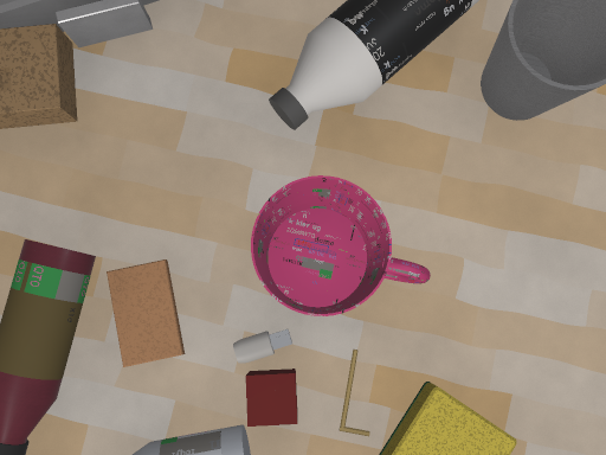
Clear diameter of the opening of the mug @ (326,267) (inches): 3.3 inches
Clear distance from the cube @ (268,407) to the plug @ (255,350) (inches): 0.3 inches
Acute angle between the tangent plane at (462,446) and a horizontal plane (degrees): 0°
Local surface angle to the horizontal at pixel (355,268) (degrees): 0°
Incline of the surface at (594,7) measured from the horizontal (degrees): 83°
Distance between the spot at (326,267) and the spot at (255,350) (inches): 3.2 inches
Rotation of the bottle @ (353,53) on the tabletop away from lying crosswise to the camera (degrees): 42°
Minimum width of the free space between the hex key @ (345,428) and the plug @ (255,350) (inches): 1.8 inches
